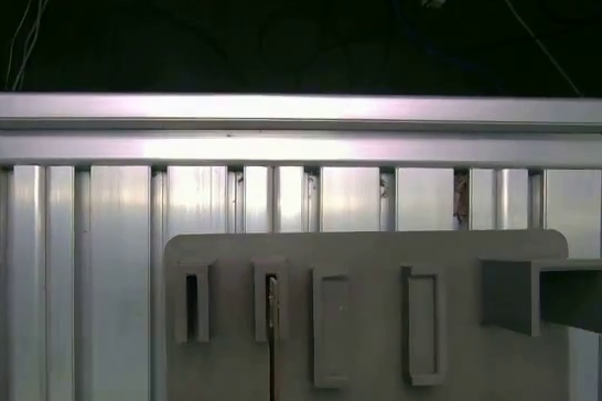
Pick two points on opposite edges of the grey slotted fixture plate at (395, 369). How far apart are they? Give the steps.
Real size: about 20.6 cm
Opposite edges: (168, 360), (567, 355)
Size in pixels = sqrt((567 - 168)^2 + (360 - 355)^2) = 399 px
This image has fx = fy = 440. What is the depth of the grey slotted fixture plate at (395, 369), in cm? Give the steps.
Distance = focal length * real size / size in pixels = 440 * 20.6 / 399 = 22.7 cm
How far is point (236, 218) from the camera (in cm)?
23.0
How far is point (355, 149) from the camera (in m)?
0.228
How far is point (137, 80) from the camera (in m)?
1.043
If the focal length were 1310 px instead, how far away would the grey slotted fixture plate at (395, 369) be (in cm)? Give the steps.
Distance = focal length * real size / size in pixels = 1310 * 20.6 / 399 = 67.6 cm
